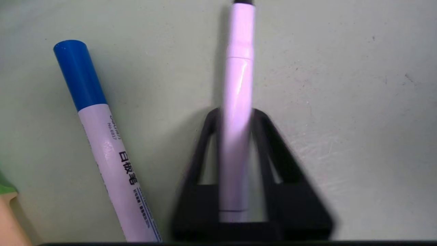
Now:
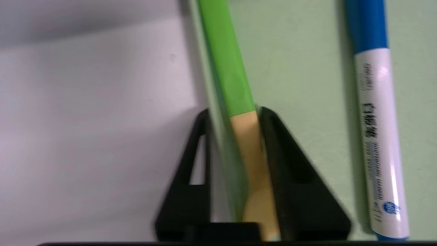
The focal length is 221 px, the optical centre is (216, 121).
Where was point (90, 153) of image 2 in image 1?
out of view
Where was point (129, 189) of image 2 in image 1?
out of view
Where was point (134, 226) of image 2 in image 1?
out of view
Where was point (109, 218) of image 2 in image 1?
out of view
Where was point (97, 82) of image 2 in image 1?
out of view
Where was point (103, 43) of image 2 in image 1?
out of view
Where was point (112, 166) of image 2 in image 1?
out of view
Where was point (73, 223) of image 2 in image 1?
out of view
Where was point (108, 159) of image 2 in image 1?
out of view
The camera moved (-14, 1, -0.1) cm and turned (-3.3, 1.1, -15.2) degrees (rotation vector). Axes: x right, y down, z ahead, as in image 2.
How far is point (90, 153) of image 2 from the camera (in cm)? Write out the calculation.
Same point in image 1: out of view, so can't triangulate
Depth by eye ≈ 13.0 cm
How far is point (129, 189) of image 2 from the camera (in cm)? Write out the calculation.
Same point in image 1: out of view, so can't triangulate
Depth by eye ≈ 13.1 cm
